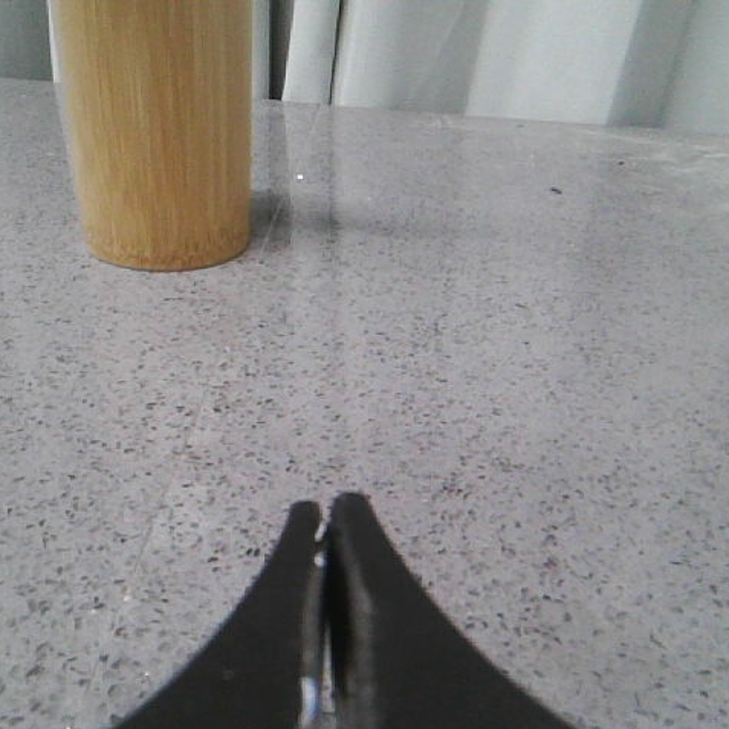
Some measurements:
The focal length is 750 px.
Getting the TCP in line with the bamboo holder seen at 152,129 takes 76 mm left and 47 mm up.
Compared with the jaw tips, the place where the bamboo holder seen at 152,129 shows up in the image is higher.
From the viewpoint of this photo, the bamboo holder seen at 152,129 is 307 mm away.
